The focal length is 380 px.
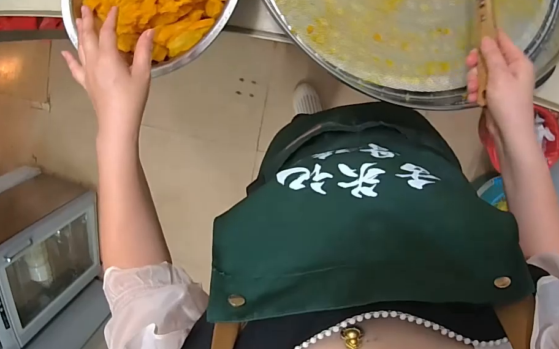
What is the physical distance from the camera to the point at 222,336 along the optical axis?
234mm

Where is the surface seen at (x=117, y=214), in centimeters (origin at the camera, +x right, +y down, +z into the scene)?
(-17.9, 4.6, 38.8)

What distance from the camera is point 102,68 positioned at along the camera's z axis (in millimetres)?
352

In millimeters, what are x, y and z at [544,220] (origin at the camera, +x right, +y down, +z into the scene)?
(272, 52, 316)

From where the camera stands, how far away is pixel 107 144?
376mm

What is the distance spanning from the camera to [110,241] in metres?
0.392

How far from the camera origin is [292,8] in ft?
1.691

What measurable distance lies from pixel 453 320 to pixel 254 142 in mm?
1267

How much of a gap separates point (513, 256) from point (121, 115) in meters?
0.380

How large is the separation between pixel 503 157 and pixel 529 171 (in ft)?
0.113

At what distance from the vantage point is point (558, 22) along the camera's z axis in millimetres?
431

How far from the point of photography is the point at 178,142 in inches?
57.85

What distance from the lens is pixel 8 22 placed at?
1144mm

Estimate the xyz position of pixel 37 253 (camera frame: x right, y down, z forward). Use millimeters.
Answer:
(-1033, 352, 1341)

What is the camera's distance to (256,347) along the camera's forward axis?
0.233 m
